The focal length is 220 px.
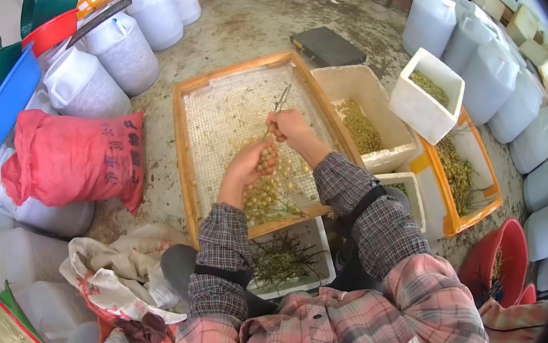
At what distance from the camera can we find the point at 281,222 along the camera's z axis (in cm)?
48.8

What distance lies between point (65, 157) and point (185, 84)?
57.2cm

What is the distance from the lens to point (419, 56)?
682 millimetres

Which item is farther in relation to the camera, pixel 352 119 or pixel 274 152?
pixel 352 119

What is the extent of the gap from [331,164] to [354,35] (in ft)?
5.459

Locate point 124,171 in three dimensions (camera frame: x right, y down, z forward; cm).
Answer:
(-65.7, -0.1, 79.7)

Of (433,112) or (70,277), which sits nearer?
(70,277)

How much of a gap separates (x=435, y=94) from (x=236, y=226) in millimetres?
939

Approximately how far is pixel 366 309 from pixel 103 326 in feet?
2.336

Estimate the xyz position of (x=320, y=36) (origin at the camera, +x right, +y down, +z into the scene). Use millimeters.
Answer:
(336, -896, 1236)

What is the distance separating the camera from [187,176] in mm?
549

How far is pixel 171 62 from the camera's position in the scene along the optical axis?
137.4cm

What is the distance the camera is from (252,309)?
0.464m

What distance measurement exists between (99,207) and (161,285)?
892 mm

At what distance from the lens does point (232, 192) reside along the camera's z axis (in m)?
0.393

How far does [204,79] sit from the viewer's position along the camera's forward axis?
0.713 metres

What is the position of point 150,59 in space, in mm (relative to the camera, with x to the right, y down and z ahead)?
(-819, -772, 1158)

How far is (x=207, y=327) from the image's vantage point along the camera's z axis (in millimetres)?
211

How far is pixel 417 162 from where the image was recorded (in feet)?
2.516

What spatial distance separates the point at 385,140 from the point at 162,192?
1145 millimetres

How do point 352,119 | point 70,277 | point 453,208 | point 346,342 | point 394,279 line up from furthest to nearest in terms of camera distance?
point 352,119
point 453,208
point 70,277
point 394,279
point 346,342

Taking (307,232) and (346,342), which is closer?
(346,342)

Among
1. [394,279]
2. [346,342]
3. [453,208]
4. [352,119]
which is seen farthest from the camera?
[352,119]
